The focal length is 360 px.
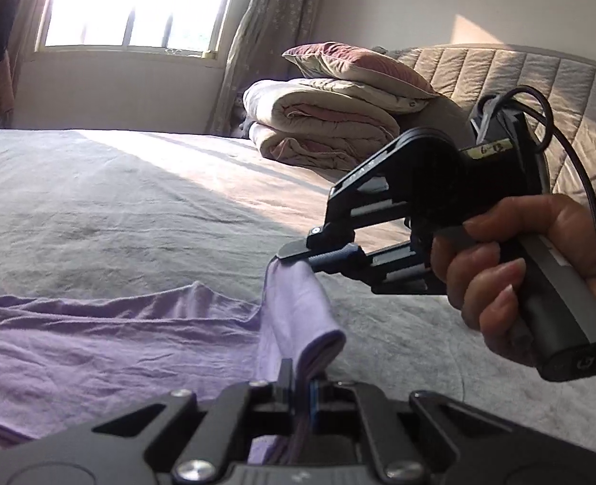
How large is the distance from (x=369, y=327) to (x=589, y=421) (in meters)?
0.249

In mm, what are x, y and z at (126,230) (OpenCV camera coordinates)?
(-213, -19, 411)

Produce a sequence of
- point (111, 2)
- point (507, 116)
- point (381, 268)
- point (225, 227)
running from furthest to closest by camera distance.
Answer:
point (111, 2) → point (225, 227) → point (381, 268) → point (507, 116)

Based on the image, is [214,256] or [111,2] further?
[111,2]

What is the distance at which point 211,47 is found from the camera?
2.321 m

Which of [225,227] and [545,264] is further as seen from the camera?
[225,227]

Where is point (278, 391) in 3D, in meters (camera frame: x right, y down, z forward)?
(-0.006, 0.047, 0.106)

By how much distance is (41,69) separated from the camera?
5.862ft

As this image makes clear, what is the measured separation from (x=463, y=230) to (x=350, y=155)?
42.90 inches

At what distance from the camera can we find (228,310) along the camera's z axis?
0.959 ft

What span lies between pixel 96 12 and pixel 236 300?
9.058 ft

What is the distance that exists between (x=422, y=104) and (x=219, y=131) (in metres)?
1.503

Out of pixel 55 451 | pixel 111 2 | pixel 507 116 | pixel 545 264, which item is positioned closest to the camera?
pixel 55 451

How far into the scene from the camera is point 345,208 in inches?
9.27

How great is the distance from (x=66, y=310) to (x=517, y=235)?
310 mm

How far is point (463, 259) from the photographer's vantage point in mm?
184

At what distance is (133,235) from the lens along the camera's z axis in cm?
40.1

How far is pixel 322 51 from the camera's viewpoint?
4.294 ft

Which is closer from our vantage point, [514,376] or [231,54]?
[514,376]

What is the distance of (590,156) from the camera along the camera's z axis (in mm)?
712

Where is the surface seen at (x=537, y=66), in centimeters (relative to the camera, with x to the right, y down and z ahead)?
(78.7, -61.5, 88.8)

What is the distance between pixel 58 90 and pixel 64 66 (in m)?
0.173

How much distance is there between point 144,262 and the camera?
34.6cm
